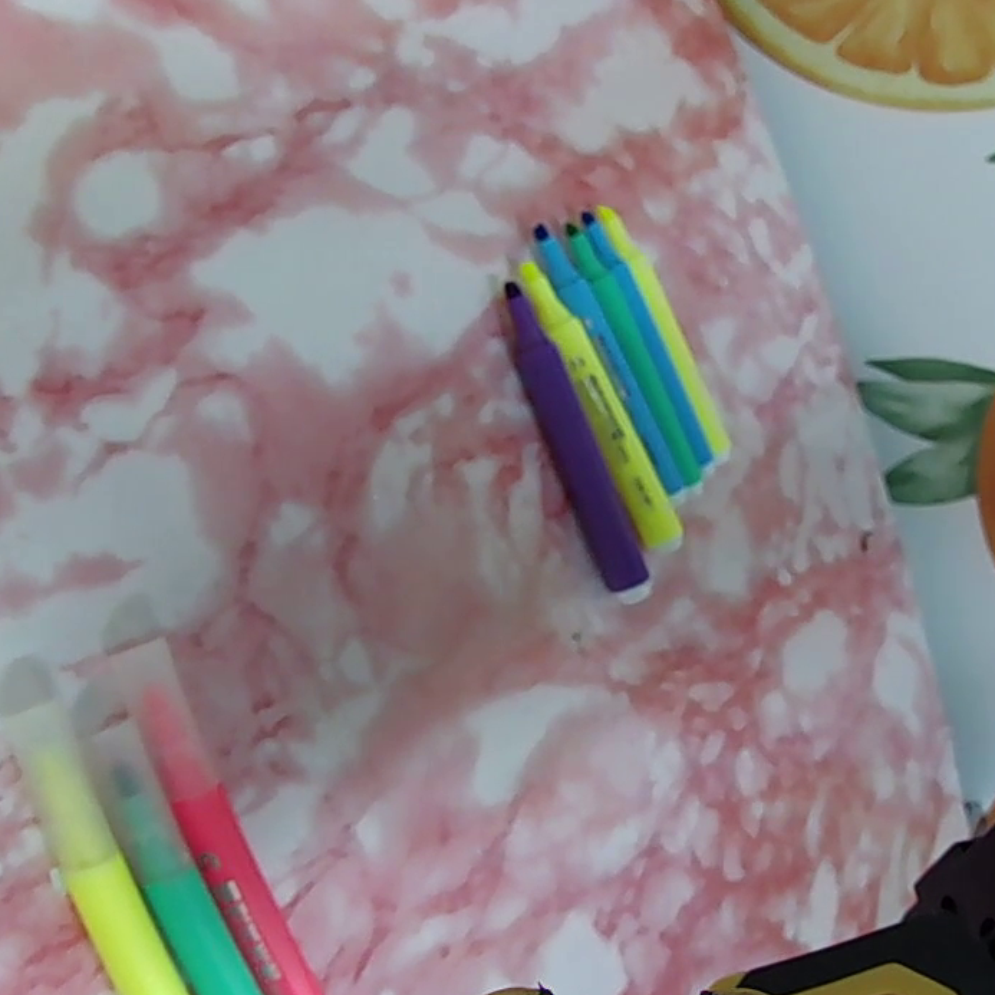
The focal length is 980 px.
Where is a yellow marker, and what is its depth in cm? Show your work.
Position in the image: (652, 290)
Endpoints: (610, 209), (727, 455)
Size in pixels = sqrt((727 - 610)**2 + (455 - 209)**2) = 272 px
Physical size ~ 11.8 cm
Depth = focal length * physical size / size in pixels = 980 * 11.8 / 272 = 42.5 cm
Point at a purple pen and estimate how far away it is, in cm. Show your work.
Position in the image: (563, 422)
Endpoints: (505, 286), (635, 600)
Size in pixels = sqrt((635 - 505)**2 + (600 - 286)**2) = 340 px
Physical size ~ 12.2 cm
Depth = focal length * physical size / size in pixels = 980 * 12.2 / 340 = 35.2 cm
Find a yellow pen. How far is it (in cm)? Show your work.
Position in the image: (652, 514)
Endpoints: (534, 263), (667, 548)
Size in pixels = sqrt((667 - 534)**2 + (548 - 263)**2) = 315 px
Physical size ~ 11.8 cm
Depth = focal length * physical size / size in pixels = 980 * 11.8 / 315 = 36.7 cm
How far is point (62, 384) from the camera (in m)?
0.198
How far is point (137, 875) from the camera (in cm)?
18.3
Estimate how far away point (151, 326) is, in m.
0.220
